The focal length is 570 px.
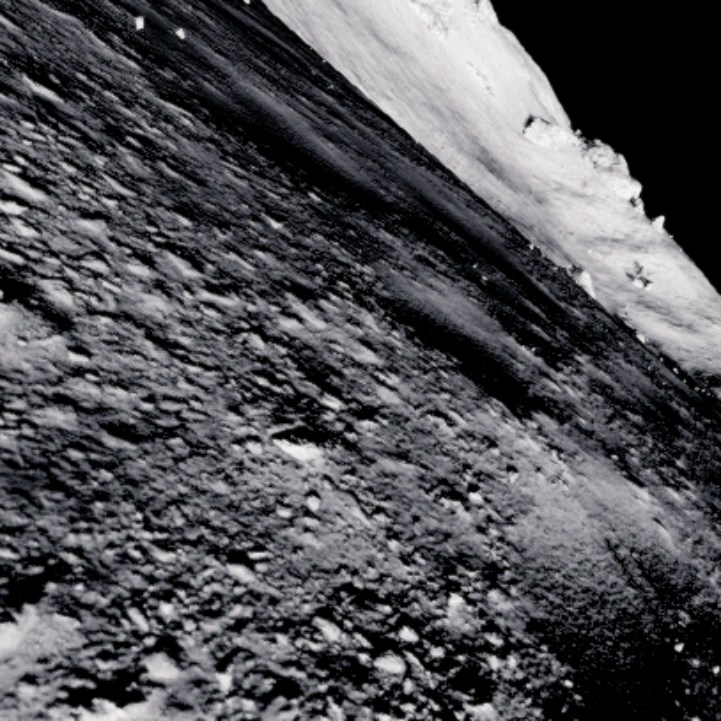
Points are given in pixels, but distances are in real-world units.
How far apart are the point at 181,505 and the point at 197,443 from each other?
125 millimetres

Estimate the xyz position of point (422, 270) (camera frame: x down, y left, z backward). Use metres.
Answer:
(-0.36, -0.26, -2.38)

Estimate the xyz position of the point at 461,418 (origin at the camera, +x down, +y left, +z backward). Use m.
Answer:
(0.16, -0.28, -1.53)

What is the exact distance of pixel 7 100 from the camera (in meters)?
1.29

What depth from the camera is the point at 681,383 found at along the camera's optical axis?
5092 millimetres

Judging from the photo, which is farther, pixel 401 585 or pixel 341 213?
pixel 341 213

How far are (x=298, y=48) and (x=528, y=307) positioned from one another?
4147mm

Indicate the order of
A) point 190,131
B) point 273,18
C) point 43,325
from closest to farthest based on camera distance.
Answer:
point 43,325 → point 190,131 → point 273,18

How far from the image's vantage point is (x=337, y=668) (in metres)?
0.77

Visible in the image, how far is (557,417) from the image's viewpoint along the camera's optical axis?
80.5 inches

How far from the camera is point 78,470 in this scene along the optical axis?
29.7 inches

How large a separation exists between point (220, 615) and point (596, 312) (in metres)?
4.83

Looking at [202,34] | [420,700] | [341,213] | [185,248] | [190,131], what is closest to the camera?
[420,700]

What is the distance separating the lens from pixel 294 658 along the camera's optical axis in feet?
2.44

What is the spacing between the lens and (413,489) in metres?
1.17

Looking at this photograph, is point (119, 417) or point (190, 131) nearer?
point (119, 417)

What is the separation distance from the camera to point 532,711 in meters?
0.93

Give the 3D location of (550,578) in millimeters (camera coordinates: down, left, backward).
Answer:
(503, -437, -1253)

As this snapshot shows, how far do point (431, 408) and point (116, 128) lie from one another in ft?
3.56

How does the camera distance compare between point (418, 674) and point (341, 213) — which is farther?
point (341, 213)

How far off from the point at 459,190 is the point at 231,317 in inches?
176

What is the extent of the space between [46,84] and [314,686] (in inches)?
59.3

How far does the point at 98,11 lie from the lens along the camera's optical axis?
2270 millimetres
